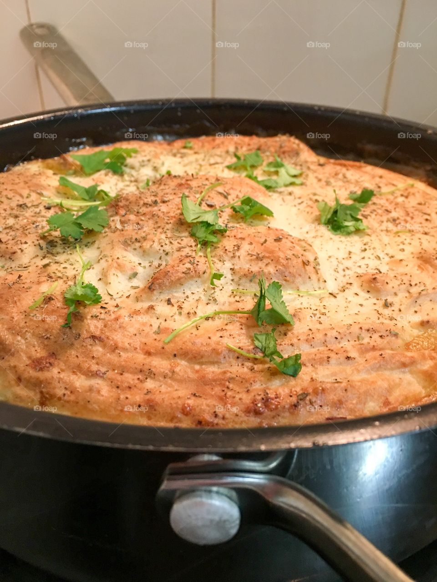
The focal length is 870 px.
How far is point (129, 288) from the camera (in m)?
0.433
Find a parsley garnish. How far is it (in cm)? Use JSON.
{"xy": [257, 309], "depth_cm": 40.1}
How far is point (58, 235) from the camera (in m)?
0.469
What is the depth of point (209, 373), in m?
0.386
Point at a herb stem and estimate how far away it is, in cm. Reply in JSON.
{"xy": [287, 292], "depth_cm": 42.7}
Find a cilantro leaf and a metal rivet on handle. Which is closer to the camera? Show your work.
Cilantro leaf: pixel (80, 292), depth ≈ 40.6 cm
Metal rivet on handle: pixel (205, 517), depth ≈ 30.4 cm
Comparison: 30.4 < 40.6
Closer to the camera: metal rivet on handle
